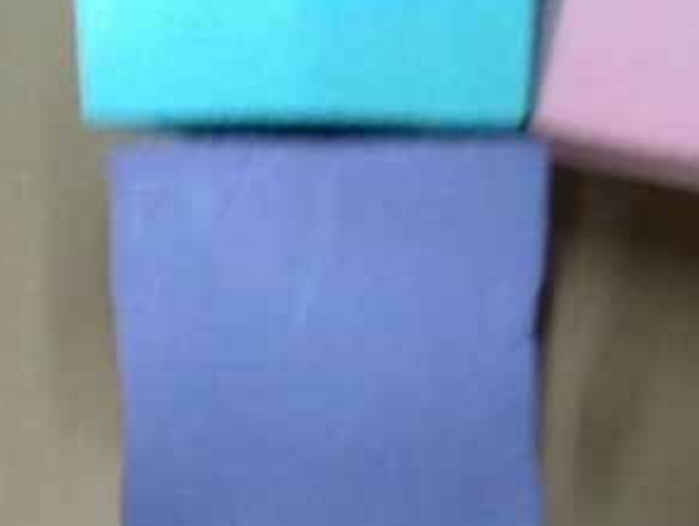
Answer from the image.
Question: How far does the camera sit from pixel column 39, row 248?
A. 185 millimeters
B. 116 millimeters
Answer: A

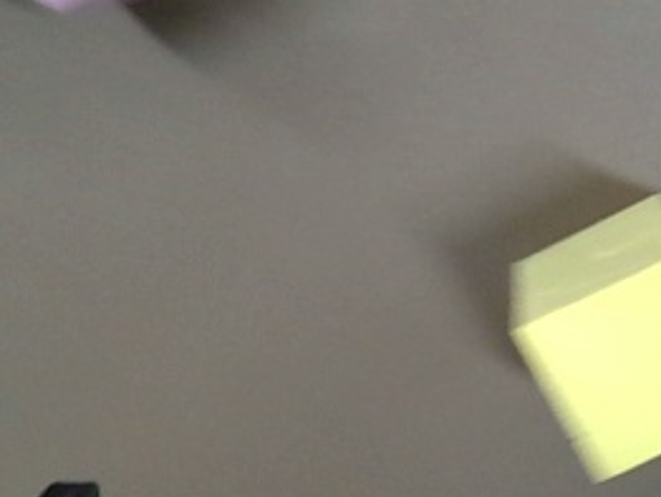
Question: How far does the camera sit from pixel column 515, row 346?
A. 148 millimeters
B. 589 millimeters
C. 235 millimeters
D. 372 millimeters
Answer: D

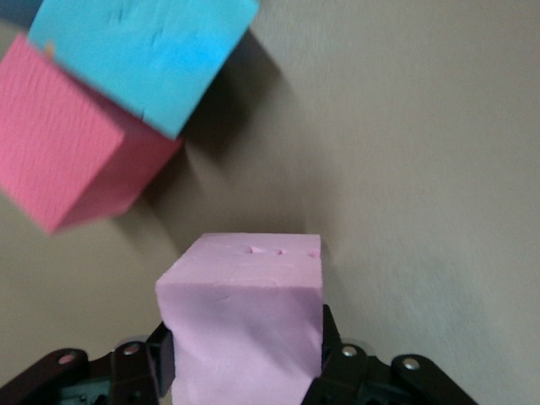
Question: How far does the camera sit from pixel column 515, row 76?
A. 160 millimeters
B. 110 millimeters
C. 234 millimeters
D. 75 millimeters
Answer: A

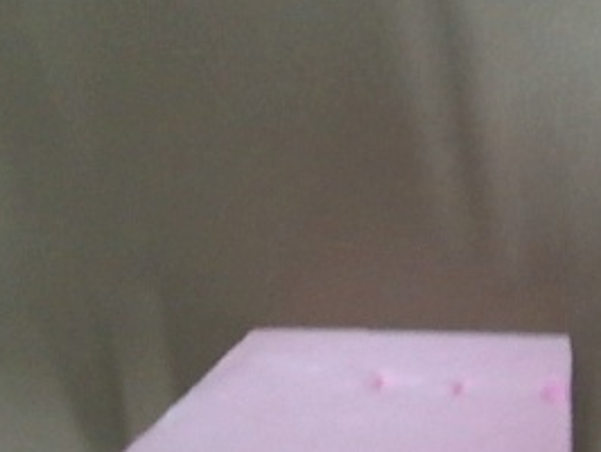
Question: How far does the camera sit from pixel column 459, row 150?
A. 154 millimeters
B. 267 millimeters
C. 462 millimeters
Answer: A

